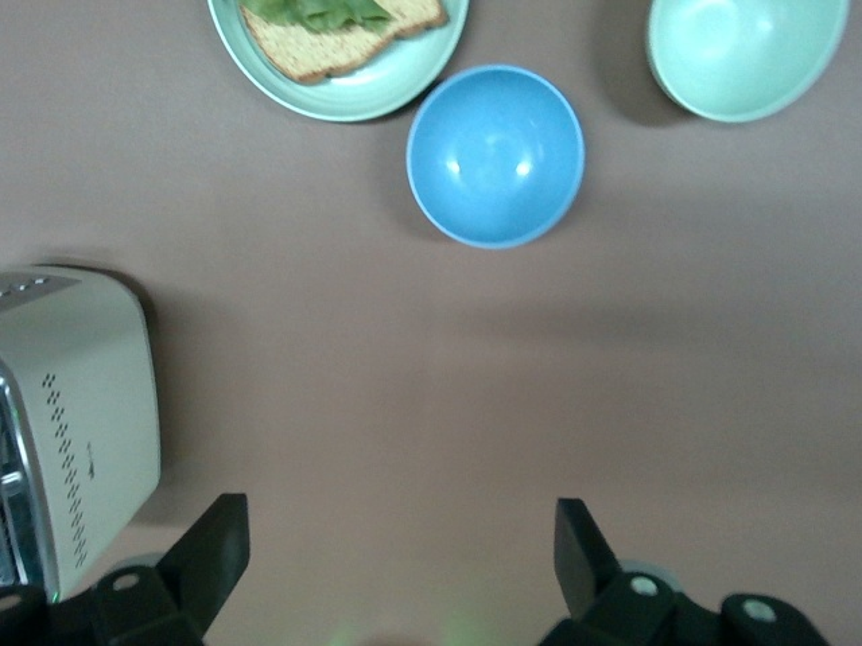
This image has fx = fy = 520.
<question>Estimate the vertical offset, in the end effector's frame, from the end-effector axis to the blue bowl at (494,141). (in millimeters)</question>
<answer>196 up</answer>
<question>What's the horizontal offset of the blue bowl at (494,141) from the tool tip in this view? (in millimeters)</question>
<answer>60 to the right</answer>
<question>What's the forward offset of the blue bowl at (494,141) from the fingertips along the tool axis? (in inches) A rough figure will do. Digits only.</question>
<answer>12</answer>
